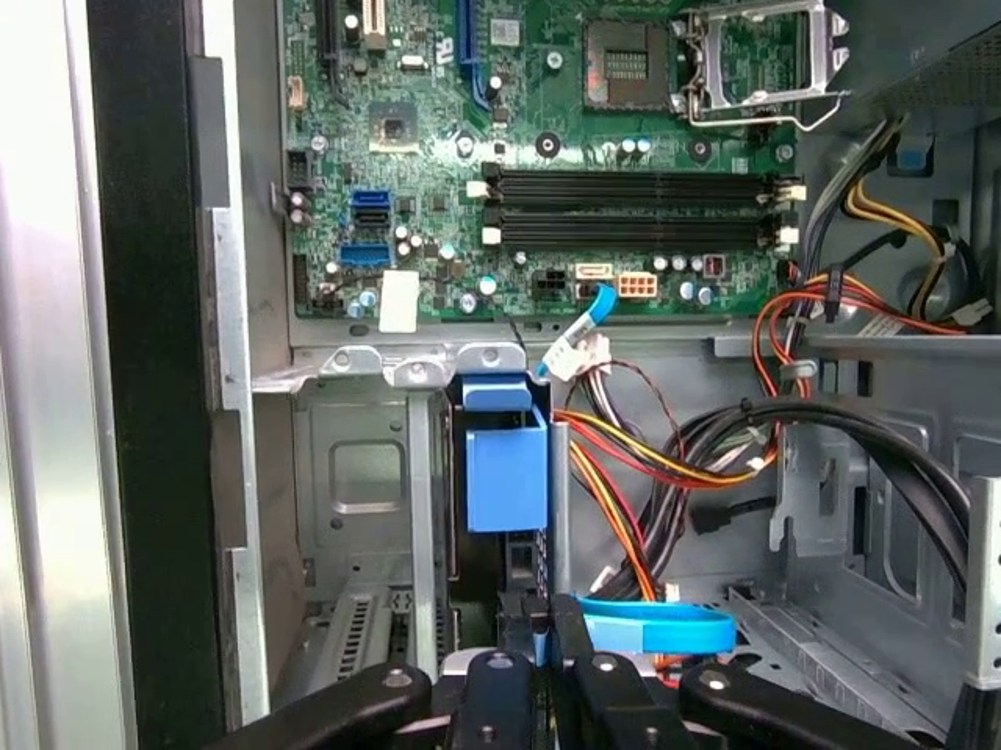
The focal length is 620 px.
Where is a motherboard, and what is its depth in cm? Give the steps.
Position in the image: (498, 149)
Opposite edges: (287, 160), (793, 160)
Size in pixels = 793 - 287 = 506 px
True size ≈ 24.1 cm
Depth = focal length × true size / size in pixels = 620 × 24.1 / 506 = 29.5 cm
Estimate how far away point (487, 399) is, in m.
0.15
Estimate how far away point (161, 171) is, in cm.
12.7
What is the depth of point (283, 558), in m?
0.26
